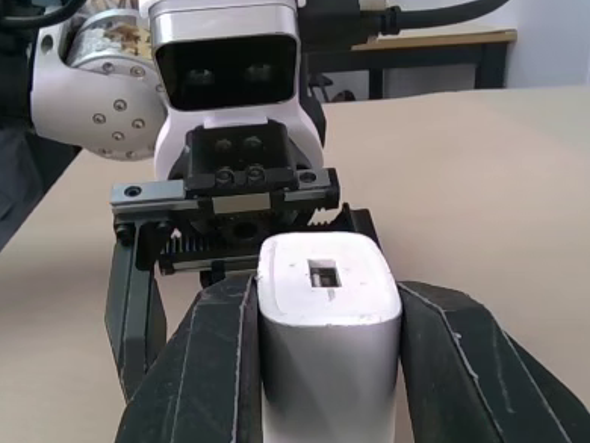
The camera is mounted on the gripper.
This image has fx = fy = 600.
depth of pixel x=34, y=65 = 24.0 cm
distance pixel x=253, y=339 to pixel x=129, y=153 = 20.6 cm
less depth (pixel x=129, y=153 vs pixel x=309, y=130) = Pixel x=309, y=130
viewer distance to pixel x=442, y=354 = 7.5 cm
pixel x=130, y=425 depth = 6.1 cm
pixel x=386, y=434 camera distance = 9.8 cm
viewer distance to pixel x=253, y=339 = 7.8 cm
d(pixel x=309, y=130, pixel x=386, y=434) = 12.9 cm
